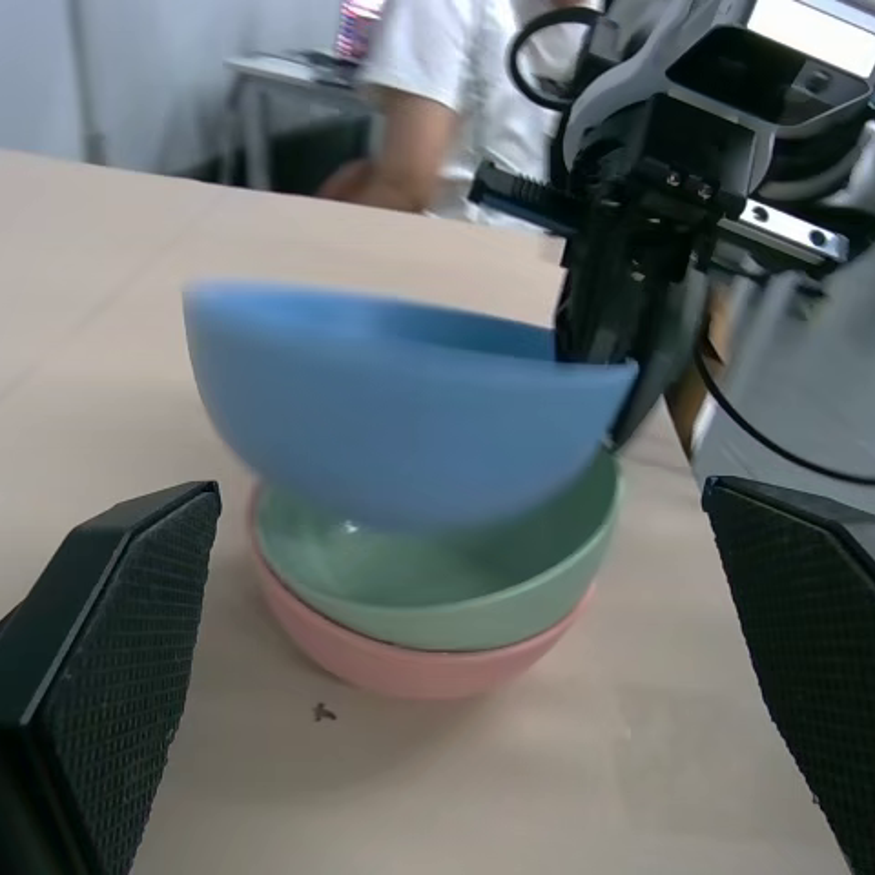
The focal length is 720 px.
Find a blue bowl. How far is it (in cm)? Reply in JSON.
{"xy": [330, 429], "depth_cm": 17.3}
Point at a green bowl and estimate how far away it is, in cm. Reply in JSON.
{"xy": [456, 611], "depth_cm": 20.3}
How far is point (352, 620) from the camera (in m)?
0.213
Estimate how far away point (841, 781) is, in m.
0.071
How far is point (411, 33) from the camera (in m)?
0.972
